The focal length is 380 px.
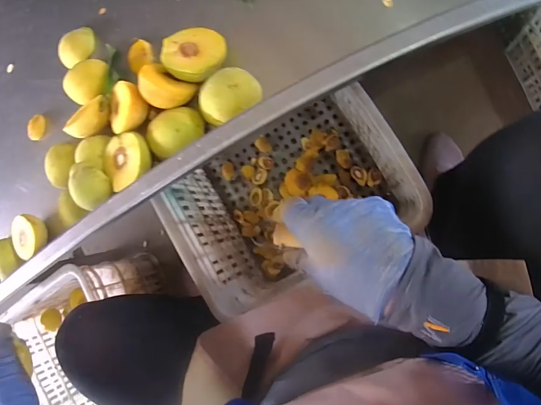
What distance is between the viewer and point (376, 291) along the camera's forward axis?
0.28 meters

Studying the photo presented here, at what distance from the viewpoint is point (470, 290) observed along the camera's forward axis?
0.27 meters

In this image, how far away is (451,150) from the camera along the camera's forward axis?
677 mm

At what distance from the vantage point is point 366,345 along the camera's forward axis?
39.6 centimetres

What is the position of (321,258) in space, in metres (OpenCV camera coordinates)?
(0.041, 0.043, 0.298)

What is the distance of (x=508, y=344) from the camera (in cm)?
24.5

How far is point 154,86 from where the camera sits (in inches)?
15.14

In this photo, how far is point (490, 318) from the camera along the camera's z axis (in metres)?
0.26

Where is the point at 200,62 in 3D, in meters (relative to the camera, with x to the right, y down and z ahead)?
(-0.069, -0.152, 0.385)

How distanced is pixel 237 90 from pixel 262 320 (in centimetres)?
29.0

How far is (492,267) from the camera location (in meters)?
0.31

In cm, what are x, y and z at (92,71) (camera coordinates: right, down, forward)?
(-22.1, -18.0, 43.9)

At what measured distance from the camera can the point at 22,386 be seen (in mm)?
317
